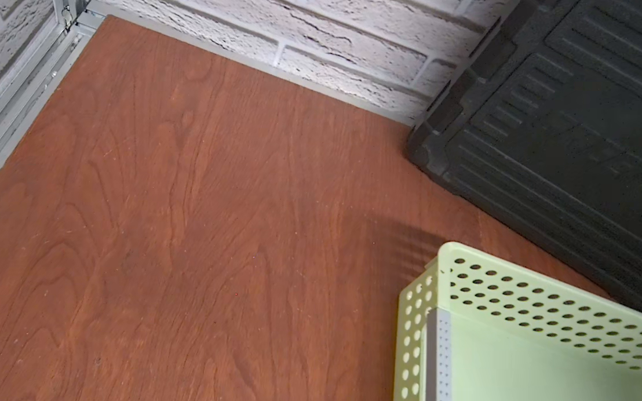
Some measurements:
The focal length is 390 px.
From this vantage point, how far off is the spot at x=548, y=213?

50.3 cm

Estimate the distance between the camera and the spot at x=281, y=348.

34.3 cm

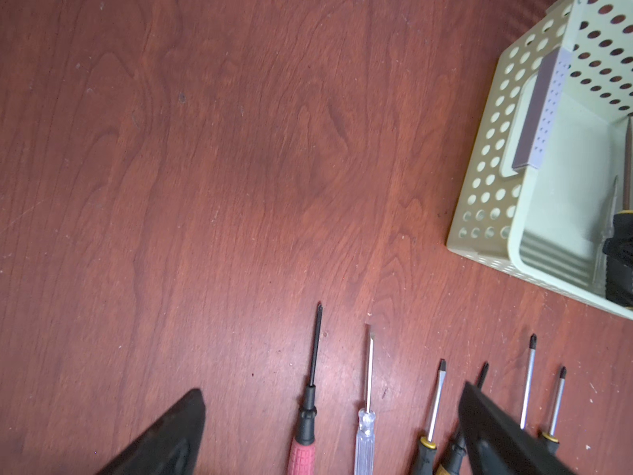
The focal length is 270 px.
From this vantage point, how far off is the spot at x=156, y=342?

21.5 cm

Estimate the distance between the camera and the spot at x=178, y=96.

21.1 cm

